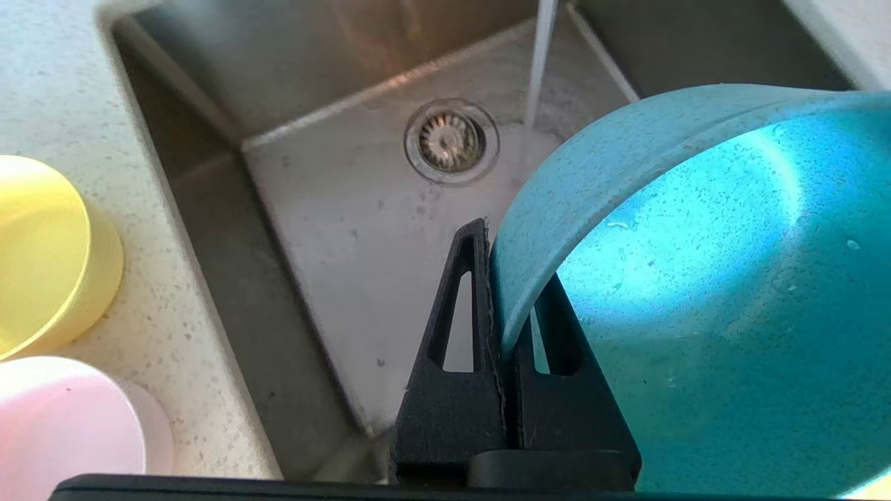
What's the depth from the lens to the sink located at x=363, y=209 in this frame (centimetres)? 55.3 cm
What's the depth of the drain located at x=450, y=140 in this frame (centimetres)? 58.5 cm
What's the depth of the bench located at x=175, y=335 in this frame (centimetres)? 28.3 cm
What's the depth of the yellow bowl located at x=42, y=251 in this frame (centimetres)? 28.9 cm
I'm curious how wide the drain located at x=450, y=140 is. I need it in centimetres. 12.2 cm
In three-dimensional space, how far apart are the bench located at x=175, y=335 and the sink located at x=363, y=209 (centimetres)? 29.8 cm
